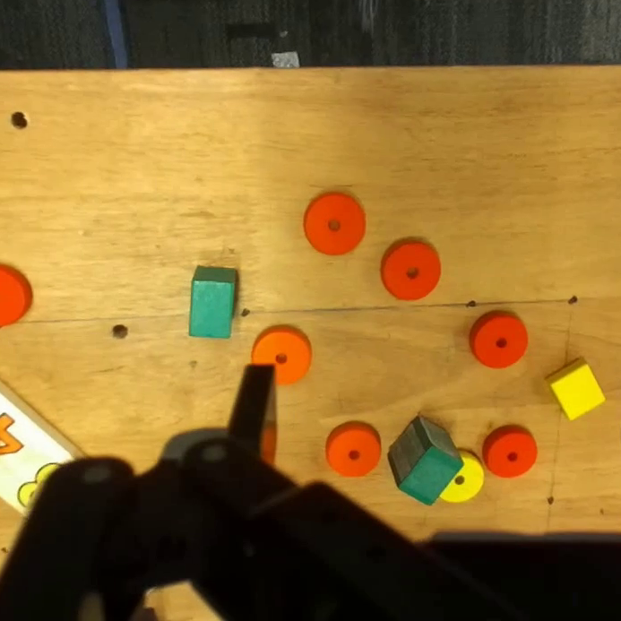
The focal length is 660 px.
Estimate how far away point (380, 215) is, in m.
0.40
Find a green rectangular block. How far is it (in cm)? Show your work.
Pixel: (215, 279)
Edge pixels: (191, 301), (234, 304)
Size in pixels = √((234 - 191)² + (304 - 301)²) = 43 px
Actual size ≈ 2.4 cm
Depth = focal length × actual size / size in pixels = 660 × 2.4 / 43 = 36.8 cm
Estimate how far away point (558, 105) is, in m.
0.39
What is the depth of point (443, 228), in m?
0.40
